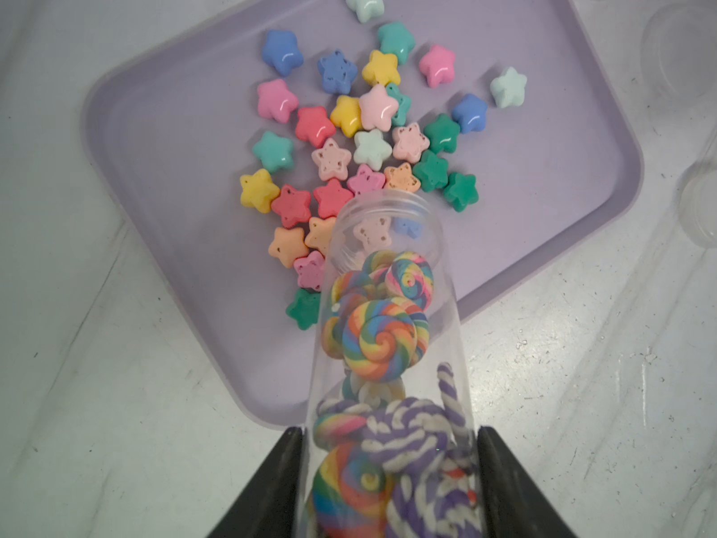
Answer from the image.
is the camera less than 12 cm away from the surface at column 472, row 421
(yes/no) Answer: yes
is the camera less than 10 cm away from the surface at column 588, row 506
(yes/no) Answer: no
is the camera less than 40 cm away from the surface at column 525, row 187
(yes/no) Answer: yes
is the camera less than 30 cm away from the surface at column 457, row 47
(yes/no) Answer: yes
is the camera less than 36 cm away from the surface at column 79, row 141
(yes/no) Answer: yes
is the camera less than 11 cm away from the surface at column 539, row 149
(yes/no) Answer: no
